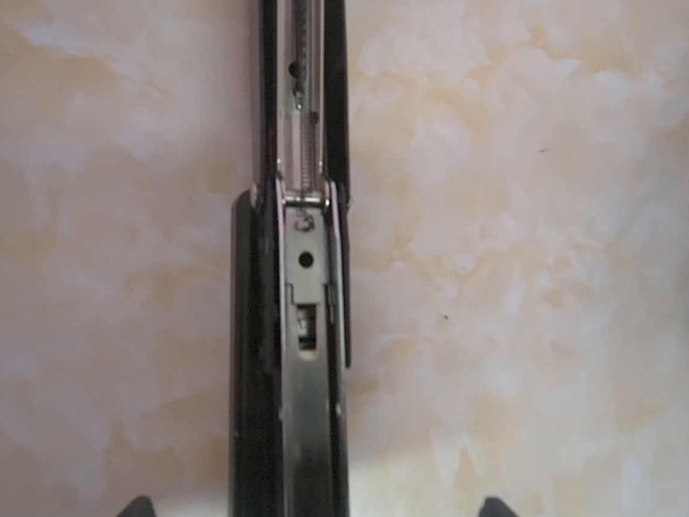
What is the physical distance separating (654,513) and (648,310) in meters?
0.07

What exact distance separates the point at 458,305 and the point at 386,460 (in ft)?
0.18

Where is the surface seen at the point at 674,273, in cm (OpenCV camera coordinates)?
(13.4, 0.7, 17.8)

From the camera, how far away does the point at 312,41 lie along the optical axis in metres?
0.11

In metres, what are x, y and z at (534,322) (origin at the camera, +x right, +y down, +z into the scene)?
(0.069, 0.023, 0.154)

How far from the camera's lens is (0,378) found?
0.10 metres

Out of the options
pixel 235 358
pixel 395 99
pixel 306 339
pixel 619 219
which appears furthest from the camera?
pixel 619 219

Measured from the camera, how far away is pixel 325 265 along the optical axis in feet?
0.33

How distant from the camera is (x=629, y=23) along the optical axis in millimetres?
181

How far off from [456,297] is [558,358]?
4.7 cm

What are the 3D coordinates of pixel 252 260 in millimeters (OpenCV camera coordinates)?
(-25, 1, 106)

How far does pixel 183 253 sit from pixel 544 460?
0.14 metres

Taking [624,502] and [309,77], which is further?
[624,502]

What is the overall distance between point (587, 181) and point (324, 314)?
0.414ft

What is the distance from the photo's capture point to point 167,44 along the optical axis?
0.400ft

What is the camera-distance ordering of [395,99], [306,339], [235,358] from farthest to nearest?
[395,99] > [235,358] > [306,339]

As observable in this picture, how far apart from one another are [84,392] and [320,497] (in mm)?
70

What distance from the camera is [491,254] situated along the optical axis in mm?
151

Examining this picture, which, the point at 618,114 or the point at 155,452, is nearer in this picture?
the point at 155,452

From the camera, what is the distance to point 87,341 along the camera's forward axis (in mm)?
107

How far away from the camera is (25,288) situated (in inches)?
4.08

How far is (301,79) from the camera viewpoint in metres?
0.11

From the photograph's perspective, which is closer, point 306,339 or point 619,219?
point 306,339
